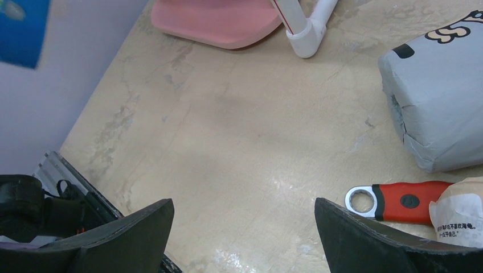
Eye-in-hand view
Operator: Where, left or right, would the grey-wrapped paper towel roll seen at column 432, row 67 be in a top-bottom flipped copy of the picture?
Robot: right
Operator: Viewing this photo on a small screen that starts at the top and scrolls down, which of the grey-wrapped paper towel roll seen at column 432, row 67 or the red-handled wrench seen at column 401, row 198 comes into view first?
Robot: the grey-wrapped paper towel roll
